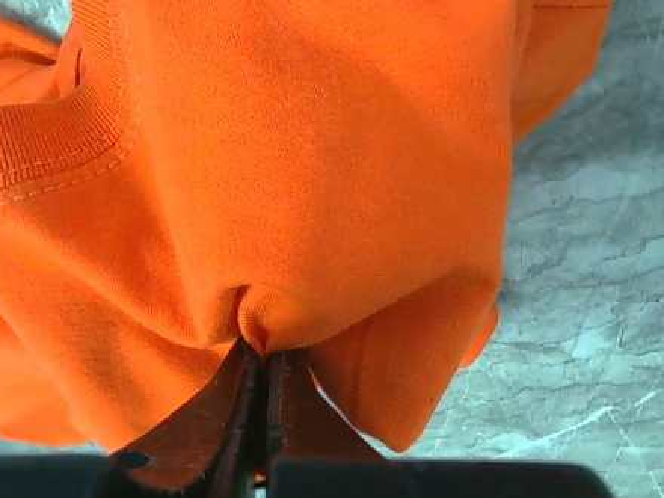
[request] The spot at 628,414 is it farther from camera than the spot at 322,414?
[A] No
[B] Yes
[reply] [B]
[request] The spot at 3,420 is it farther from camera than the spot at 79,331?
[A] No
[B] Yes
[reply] [B]
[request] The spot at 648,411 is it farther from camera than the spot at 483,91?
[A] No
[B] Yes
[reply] [B]
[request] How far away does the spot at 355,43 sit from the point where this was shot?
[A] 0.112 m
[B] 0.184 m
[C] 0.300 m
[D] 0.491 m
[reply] [A]
